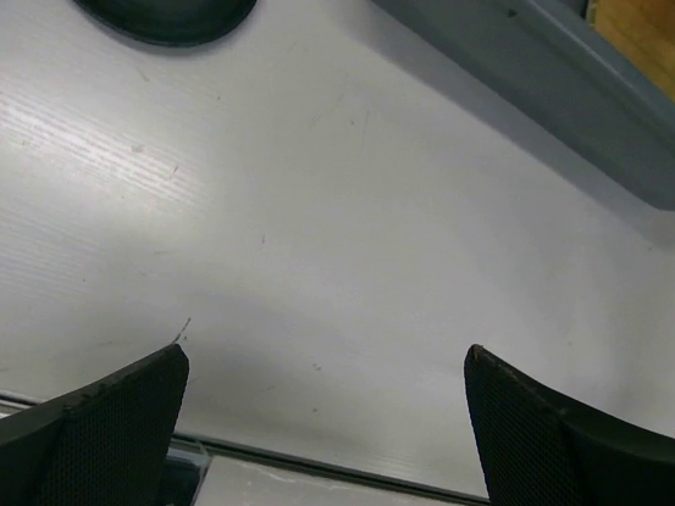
[INFO] remaining stroke from the fingertips to the small round black plate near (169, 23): 27.2 centimeters.
[INFO] the small round black plate left-right relation to gripper: Left.
